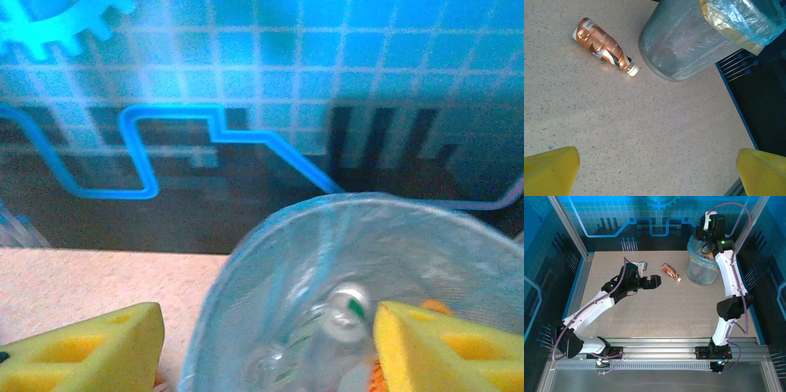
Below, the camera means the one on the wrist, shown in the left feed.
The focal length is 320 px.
Seen from the camera, the spot at pixel (494, 181) lies at a depth of 15.3 inches.
Relative to the camera, the spot at pixel (155, 309) sits at a depth of 3.4 inches.
The range from the camera to the spot at pixel (70, 170) is 16.4 inches.
In the depth comparison of the spot at pixel (113, 222) and the spot at pixel (258, 102), the closer one is the spot at pixel (258, 102).
The spot at pixel (37, 91) lies at roughly 13.0 inches from the camera.
